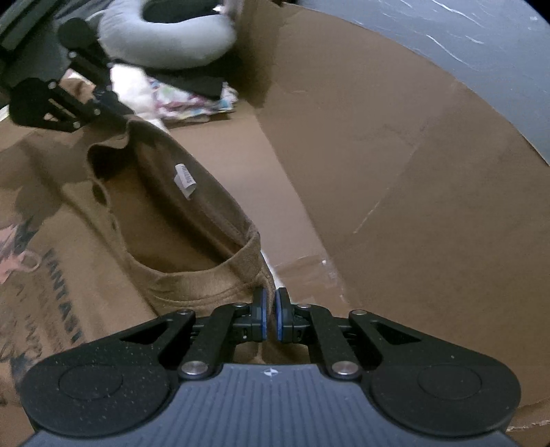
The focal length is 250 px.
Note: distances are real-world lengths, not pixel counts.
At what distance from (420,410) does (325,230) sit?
0.842 feet

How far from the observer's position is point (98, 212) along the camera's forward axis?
19.6 cm

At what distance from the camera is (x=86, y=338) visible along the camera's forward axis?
0.446 feet

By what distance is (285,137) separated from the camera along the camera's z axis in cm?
35.3

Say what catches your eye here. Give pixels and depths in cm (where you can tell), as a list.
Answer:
- colourful patterned cloth (192, 100): 35.4 cm
- T-shirt (192, 241)
- grey neck pillow (165, 38): 28.2 cm

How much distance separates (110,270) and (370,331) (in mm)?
192

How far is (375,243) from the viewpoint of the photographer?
21.7 cm

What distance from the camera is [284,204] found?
12.86 inches

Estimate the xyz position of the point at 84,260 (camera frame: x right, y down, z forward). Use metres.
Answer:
(-0.160, 0.025, 0.171)

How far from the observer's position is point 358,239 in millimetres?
239

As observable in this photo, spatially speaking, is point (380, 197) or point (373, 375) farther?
point (380, 197)

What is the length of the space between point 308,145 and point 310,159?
0.056 feet

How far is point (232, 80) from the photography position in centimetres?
47.1

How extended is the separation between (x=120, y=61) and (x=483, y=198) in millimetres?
493

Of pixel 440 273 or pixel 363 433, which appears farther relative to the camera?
pixel 440 273

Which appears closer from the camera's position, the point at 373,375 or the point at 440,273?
the point at 373,375

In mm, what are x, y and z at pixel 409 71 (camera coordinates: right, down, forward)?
(104, -123, 149)

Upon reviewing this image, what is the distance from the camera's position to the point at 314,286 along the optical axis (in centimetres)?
26.5
